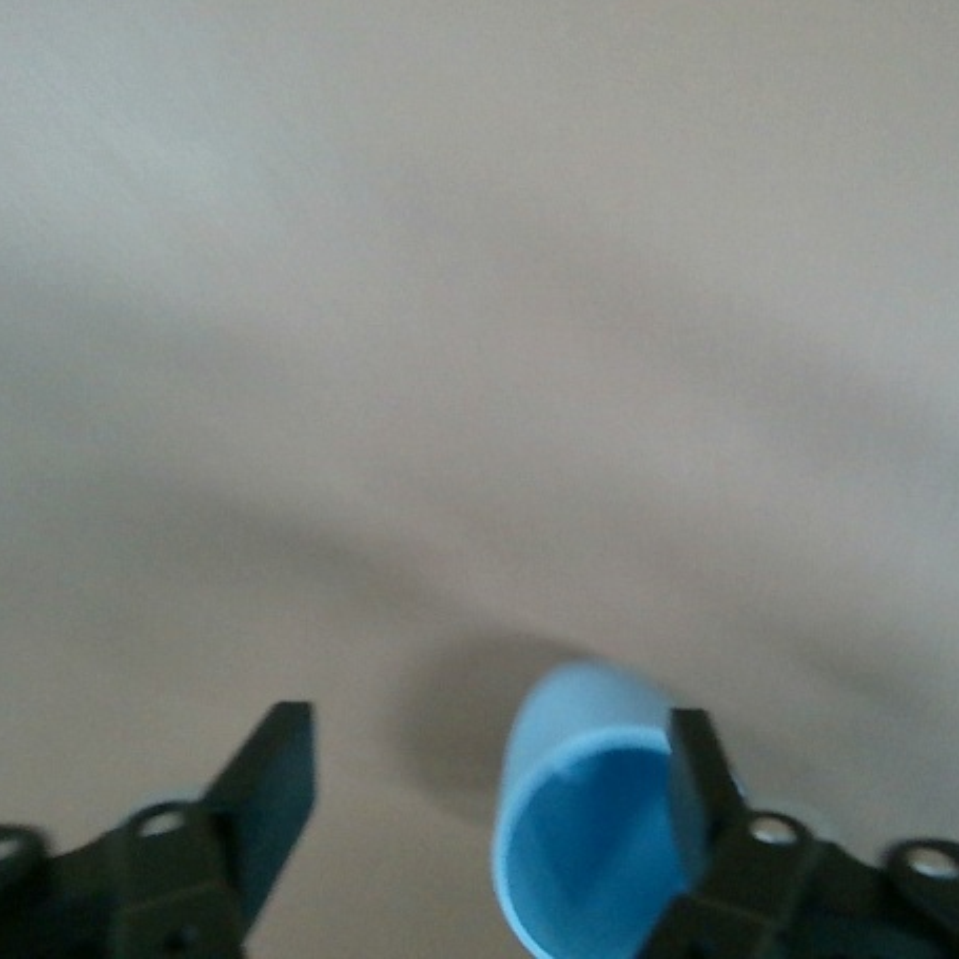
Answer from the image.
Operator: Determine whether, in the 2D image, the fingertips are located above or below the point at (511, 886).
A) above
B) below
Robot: A)
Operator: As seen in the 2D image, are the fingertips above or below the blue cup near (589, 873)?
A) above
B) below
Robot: A)
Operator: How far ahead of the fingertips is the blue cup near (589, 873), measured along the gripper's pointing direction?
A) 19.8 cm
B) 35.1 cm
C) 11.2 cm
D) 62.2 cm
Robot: C)
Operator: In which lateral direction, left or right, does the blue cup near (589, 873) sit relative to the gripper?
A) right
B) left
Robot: A)
